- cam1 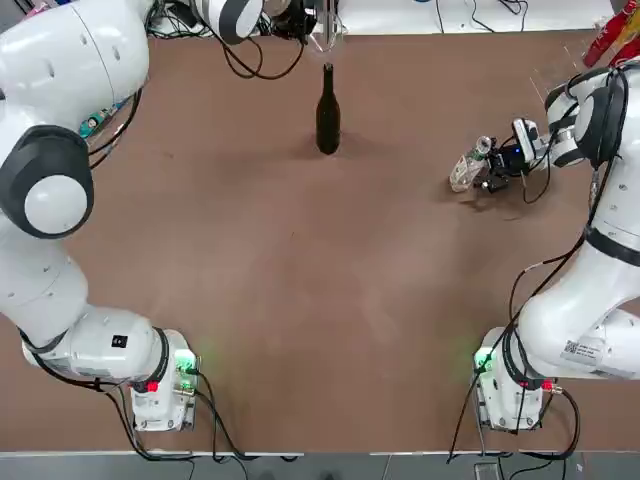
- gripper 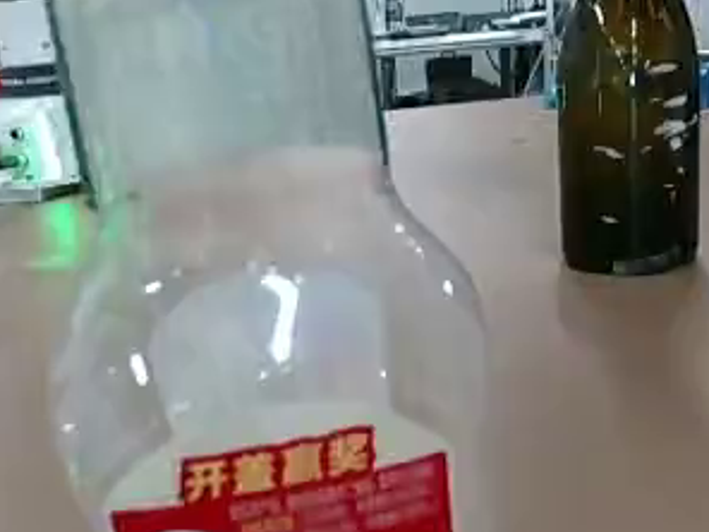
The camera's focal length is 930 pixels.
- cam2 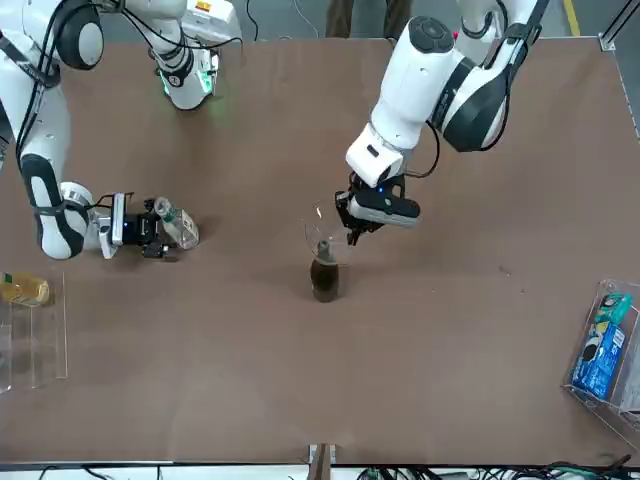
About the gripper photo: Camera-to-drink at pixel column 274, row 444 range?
0.107 m

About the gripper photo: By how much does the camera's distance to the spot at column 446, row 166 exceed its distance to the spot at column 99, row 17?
0.935 m

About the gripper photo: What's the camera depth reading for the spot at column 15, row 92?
1.092 m

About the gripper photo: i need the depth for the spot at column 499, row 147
1.148 m

